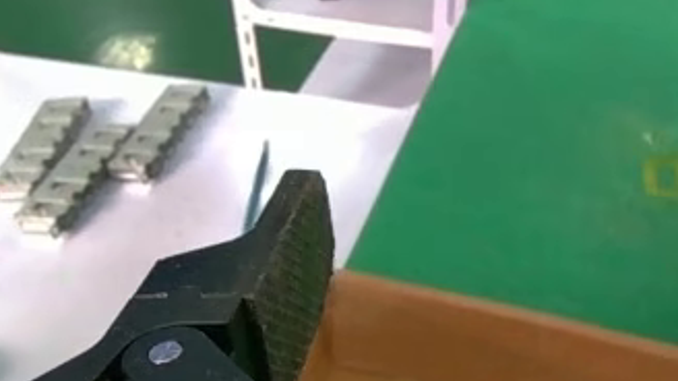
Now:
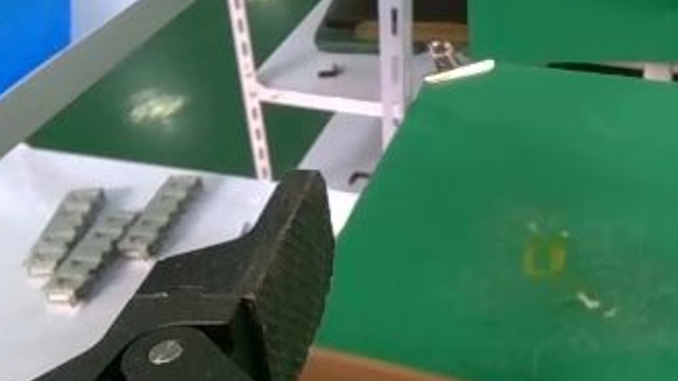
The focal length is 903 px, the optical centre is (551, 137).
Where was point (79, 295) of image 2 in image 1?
[62, 224]
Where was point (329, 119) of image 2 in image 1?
[328, 44]
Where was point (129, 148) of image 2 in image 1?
hidden
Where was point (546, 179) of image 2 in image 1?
[655, 82]
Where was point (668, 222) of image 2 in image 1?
out of view
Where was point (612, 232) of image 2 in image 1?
out of view
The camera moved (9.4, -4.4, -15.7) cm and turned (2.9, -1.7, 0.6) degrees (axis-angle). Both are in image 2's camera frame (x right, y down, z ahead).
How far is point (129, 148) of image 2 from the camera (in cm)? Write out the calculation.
Same point in image 1: hidden, so can't triangulate
Depth ~ 215.2 cm
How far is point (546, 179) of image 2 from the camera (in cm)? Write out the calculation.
Same point in image 1: (655, 82)
Lens distortion: small
With the camera's turn undone = (655, 82) rotated by (-2.9, 1.7, -0.6) degrees = (682, 126)
Shift in x = 682 - 546 = 136 px
Pixels from centre = 682 - 551 = 131 px
Depth = (focal length * move right - pixels from centre * move ahead) / shift = (903 * 9.4 - 131 * (-15.7)) / 136 = (8488.2 - (-2056.7)) / 136 = 10544.9 / 136 = 77.5 cm
